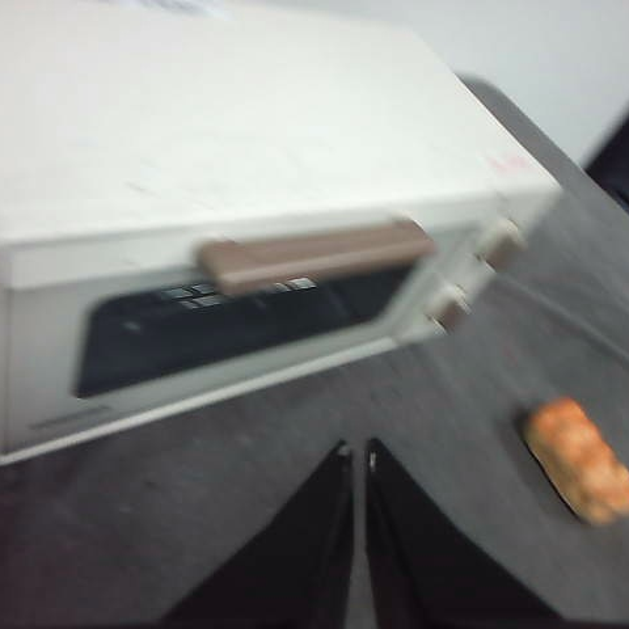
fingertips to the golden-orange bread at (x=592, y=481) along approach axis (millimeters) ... 304
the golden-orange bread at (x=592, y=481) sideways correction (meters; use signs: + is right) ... +0.189
